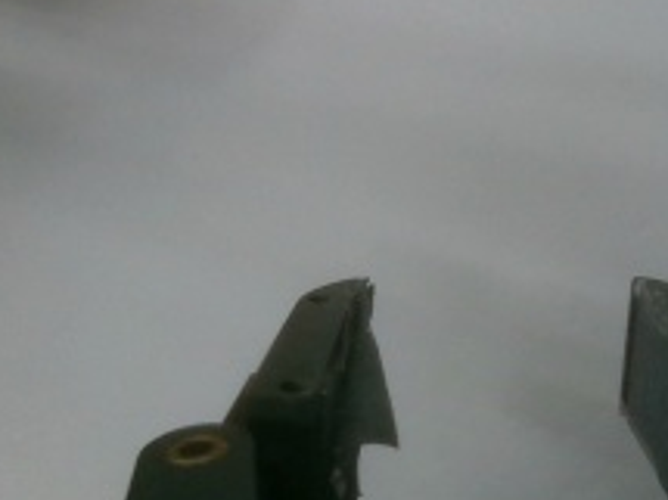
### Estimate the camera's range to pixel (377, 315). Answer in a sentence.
Pixel (377, 315) sits about 0.154 metres away.

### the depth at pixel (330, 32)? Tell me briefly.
Depth: 0.192 metres.

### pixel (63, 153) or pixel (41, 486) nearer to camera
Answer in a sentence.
It's pixel (41, 486).

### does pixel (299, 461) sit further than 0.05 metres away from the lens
yes

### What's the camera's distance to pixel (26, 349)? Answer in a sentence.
That's 0.186 metres.

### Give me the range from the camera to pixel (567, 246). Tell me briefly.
About 0.144 metres.

